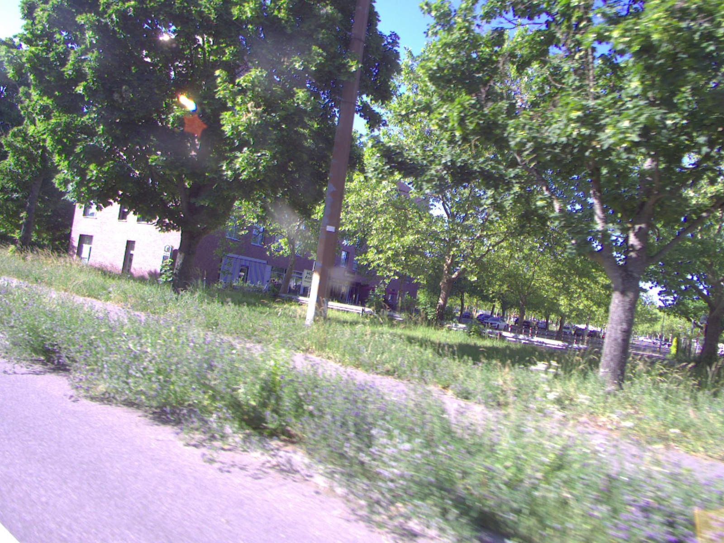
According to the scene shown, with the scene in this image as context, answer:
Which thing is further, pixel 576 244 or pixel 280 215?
pixel 280 215

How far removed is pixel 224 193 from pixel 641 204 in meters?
9.21

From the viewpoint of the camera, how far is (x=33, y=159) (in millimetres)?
20742

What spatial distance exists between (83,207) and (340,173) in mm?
7473

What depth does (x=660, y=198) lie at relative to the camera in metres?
6.89

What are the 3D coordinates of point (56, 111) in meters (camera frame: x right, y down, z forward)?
(-7.41, -3.73, 11.53)

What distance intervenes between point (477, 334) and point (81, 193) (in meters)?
16.1

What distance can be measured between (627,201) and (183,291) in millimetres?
12058

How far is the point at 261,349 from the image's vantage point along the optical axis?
895cm

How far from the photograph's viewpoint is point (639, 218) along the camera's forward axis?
7145mm

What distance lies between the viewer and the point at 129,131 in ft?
36.4

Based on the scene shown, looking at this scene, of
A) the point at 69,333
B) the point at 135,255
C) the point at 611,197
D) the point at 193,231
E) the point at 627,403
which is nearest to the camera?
the point at 69,333

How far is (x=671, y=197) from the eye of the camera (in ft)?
21.6

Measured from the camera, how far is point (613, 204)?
802 centimetres

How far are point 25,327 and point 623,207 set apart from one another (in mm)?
9204

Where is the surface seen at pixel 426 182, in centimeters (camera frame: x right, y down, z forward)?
(115, -152, 790)

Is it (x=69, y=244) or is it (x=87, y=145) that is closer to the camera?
(x=87, y=145)

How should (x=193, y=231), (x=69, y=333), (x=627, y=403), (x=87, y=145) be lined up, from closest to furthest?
(x=69, y=333) → (x=627, y=403) → (x=87, y=145) → (x=193, y=231)

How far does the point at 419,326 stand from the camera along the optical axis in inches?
849

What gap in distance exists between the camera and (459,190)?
8269 millimetres

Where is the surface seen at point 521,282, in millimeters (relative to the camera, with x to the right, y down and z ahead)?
(11595, 750, 31518)

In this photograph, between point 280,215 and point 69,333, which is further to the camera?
point 280,215

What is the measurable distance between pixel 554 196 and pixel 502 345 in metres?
11.9
